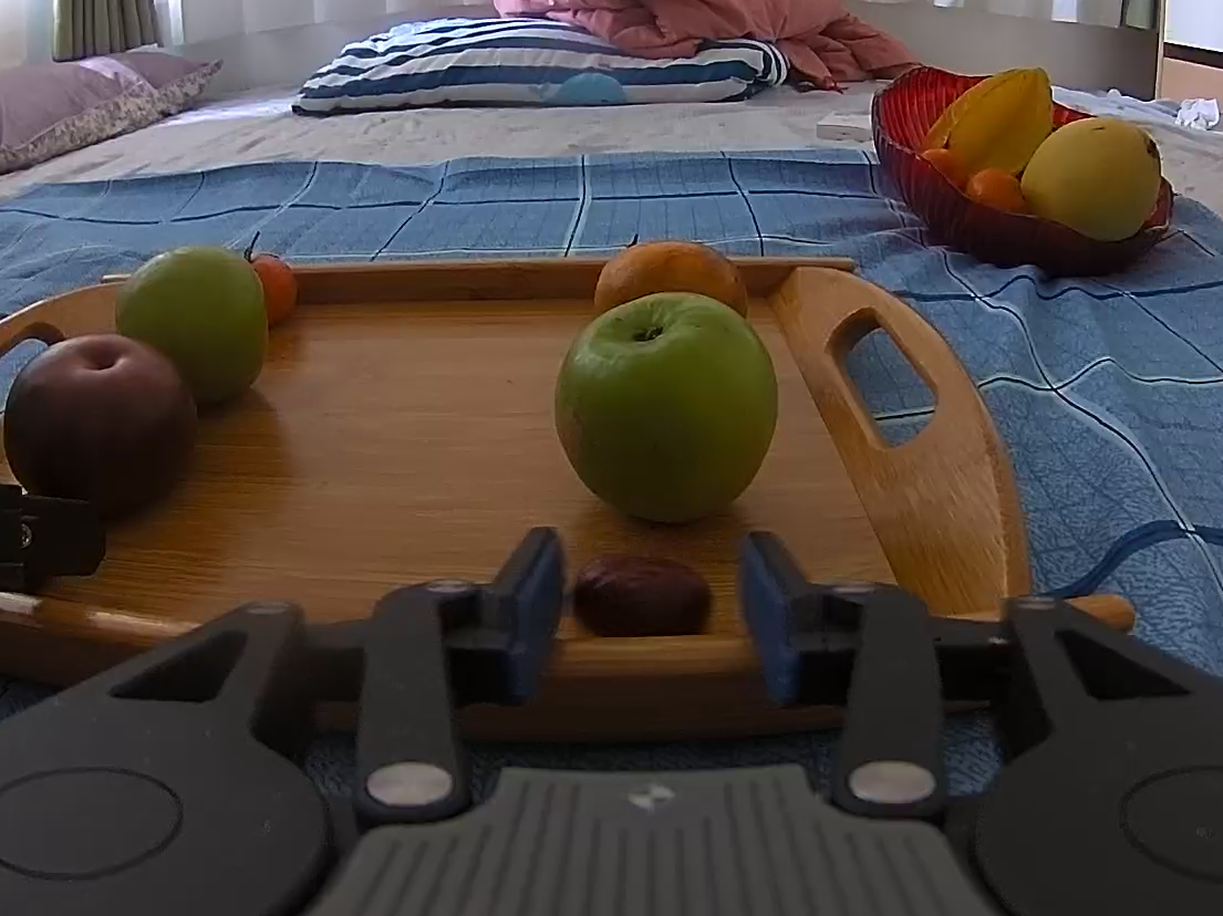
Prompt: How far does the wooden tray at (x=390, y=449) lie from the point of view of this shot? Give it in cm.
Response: 25

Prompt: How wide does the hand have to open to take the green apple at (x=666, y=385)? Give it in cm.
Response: 6

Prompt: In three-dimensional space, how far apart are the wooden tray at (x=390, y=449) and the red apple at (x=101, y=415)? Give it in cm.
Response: 9

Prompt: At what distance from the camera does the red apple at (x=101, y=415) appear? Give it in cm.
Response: 19

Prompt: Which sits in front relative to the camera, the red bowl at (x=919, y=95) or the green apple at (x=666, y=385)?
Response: green apple

